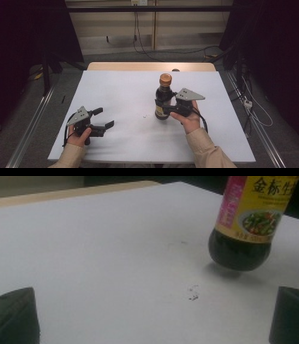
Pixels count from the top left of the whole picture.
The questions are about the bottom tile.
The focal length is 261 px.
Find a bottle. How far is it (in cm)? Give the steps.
Location: (252, 210)
Opposite edges: (223, 195), (282, 213)
Size in pixels = √((282 - 223)² + (213 - 195)²) = 62 px
Real size ≈ 5.8 cm
Distance from the camera = focal length · real size / size in pixels = 261 · 5.8 / 62 = 24.4 cm
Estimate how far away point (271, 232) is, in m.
0.261
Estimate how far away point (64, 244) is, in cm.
31.5
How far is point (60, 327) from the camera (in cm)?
20.2
